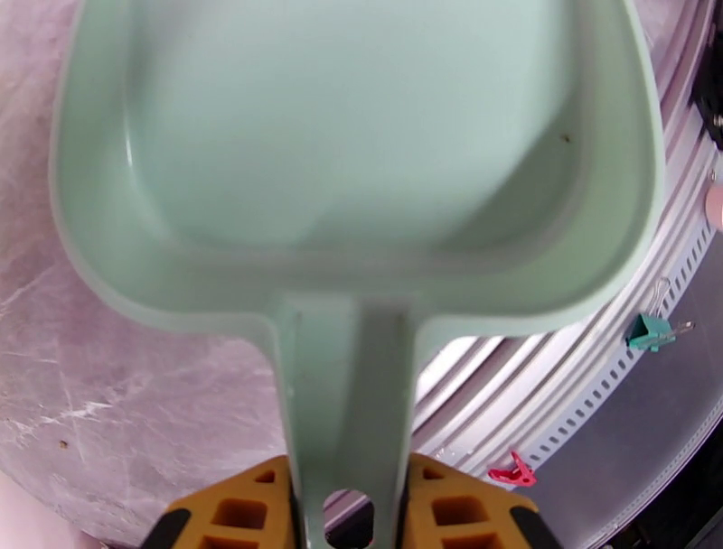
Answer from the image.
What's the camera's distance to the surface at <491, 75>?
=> 7.5 cm
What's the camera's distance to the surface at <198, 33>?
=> 7.3 cm
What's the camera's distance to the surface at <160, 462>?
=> 24.4 cm
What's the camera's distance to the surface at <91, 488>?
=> 25.9 cm
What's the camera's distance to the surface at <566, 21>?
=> 6.8 cm
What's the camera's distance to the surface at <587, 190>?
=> 7.8 cm
